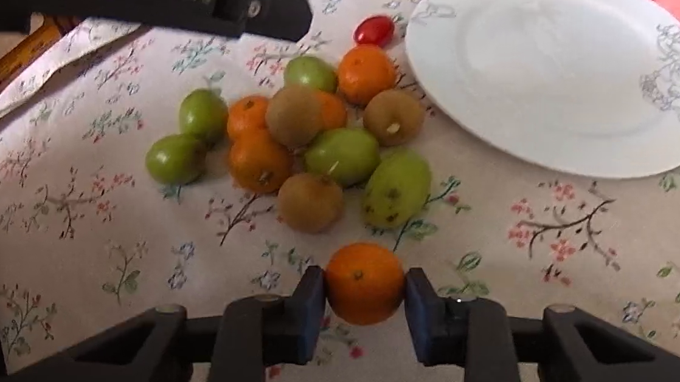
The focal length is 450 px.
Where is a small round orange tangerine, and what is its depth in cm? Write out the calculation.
Pixel: (365, 283)
Opposite edges: (358, 242), (374, 324)
Size in the image = sqrt((374 - 358)**2 + (324 - 242)**2) = 84 px
Real size ~ 2.6 cm
Depth = focal length * real size / size in the image = 450 * 2.6 / 84 = 13.9 cm
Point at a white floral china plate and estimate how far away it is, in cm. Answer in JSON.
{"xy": [562, 79], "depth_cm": 24.4}
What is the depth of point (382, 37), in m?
0.277
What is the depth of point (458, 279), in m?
0.184
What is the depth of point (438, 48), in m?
0.257
